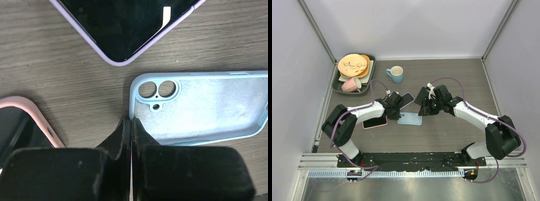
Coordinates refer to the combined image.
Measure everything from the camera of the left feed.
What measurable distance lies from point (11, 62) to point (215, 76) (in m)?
0.159

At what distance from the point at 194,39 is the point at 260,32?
0.201ft

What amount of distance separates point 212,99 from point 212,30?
0.063 m

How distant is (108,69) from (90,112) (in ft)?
0.135

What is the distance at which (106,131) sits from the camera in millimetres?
155

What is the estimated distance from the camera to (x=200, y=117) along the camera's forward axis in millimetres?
167

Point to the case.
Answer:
(201, 113)

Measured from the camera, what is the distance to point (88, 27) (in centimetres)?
10.2

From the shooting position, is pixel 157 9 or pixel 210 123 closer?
pixel 157 9

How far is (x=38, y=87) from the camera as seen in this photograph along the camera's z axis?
124 millimetres

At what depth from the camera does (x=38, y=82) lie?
12.2 cm

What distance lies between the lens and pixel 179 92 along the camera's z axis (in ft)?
0.486

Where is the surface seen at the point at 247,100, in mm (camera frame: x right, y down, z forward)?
(118, -1, 168)

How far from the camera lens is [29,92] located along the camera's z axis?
0.125 metres

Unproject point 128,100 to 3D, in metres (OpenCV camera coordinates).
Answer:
(-0.005, -0.001, 0.144)

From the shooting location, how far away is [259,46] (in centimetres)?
14.5

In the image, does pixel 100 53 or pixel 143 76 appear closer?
pixel 100 53

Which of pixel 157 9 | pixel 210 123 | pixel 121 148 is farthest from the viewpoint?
pixel 210 123
